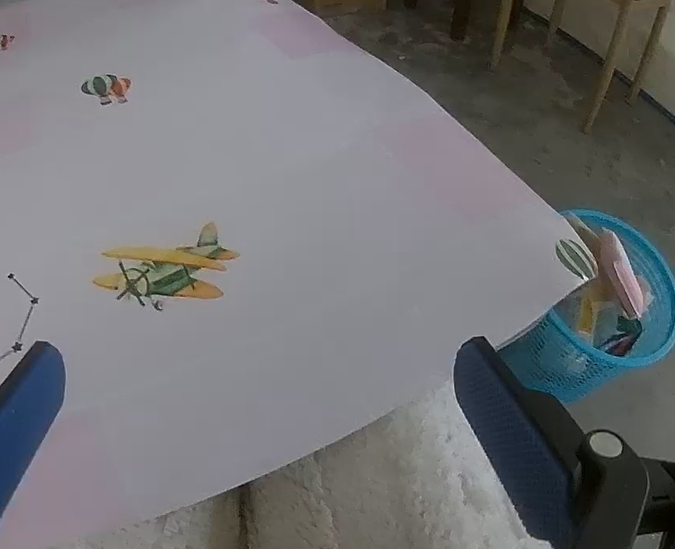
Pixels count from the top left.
Q: Which one's further back, the point at (346, 135) or the point at (576, 52)? Return JSON.
A: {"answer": "point at (576, 52)"}
Q: Give me the range from the camera to the point at (450, 61). (in meters) Return JSON.
A: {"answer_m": 1.29}
Q: Of the two, the point at (659, 112) and the point at (528, 377), which one is farther back? Return JSON.
A: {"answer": "point at (659, 112)"}
Q: Is the point at (451, 87) nearer the camera than the point at (174, 110) is? Return JSON.
A: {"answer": false}
